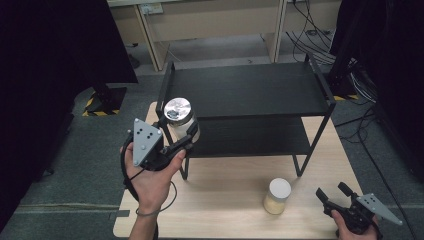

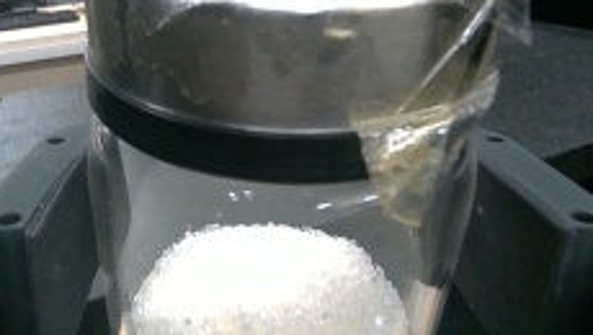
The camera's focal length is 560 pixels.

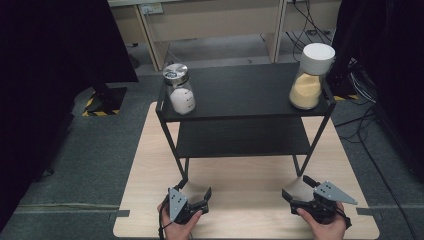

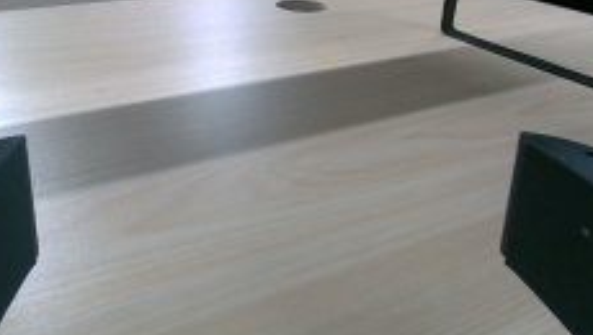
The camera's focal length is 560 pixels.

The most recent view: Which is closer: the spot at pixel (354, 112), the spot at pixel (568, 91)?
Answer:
The spot at pixel (354, 112)
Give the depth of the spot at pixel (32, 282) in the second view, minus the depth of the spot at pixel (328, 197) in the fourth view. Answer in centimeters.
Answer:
-18.0 centimetres
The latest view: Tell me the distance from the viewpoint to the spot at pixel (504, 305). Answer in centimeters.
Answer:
20.0 centimetres
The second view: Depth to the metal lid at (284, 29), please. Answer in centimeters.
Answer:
5.5 centimetres
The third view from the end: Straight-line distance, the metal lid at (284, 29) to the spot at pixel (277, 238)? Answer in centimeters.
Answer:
2.7 centimetres
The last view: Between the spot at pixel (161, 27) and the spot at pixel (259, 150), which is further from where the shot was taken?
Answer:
The spot at pixel (161, 27)
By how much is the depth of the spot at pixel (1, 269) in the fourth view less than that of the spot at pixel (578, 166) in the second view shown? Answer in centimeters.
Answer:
13.1 centimetres
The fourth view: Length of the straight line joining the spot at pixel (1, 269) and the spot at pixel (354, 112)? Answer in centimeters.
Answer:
27.1 centimetres
